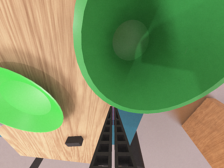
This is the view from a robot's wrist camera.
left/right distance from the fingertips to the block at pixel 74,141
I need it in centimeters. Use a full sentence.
The side offset from the fingertips to the block at pixel 74,141 works out to 10.2 cm to the left.
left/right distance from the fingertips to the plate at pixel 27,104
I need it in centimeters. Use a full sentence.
The side offset from the fingertips to the plate at pixel 27,104 works out to 17.0 cm to the left.
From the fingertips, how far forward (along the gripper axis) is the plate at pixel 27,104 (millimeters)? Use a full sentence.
The approach depth from the fingertips to the plate at pixel 27,104 is about 18 mm.
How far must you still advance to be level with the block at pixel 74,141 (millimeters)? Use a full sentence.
For the fingertips to be even with the block at pixel 74,141, the arm must advance 14 mm.
